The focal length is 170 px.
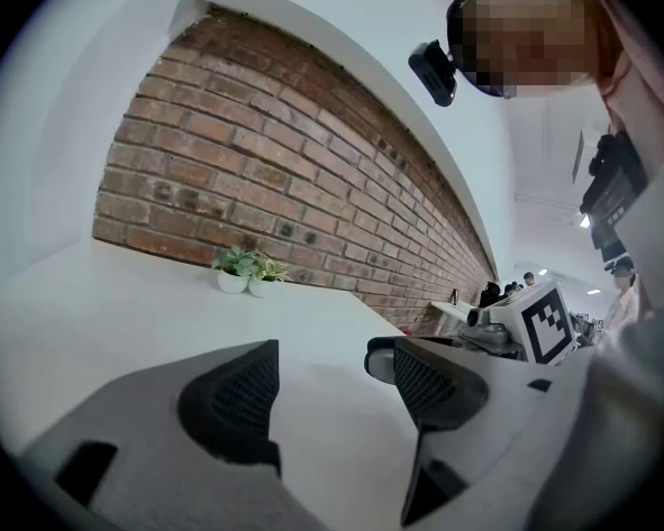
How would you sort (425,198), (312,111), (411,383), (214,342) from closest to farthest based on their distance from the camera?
(411,383) → (214,342) → (312,111) → (425,198)

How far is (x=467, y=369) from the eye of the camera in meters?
0.043

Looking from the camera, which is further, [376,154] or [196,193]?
[376,154]

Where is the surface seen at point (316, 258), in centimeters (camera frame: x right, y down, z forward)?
(-5.0, -2.1, 52.9)

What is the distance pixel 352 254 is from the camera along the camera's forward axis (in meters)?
0.600

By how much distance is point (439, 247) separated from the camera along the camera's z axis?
94.8cm

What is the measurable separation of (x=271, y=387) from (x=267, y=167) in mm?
449

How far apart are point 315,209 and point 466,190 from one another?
0.838 m

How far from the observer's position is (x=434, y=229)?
33.61 inches

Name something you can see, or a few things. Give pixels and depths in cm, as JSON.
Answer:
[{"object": "plant", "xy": [245, 269], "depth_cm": 30.0}]

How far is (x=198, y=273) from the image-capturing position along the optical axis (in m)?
0.325

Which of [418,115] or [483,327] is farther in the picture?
[418,115]

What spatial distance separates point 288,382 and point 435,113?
0.817m

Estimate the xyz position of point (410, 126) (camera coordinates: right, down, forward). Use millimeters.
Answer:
(288, -513, 477)

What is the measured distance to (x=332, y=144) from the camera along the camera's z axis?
0.435m

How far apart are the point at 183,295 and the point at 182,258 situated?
15.9 centimetres

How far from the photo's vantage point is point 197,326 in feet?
0.653

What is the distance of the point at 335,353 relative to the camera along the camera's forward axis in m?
0.274
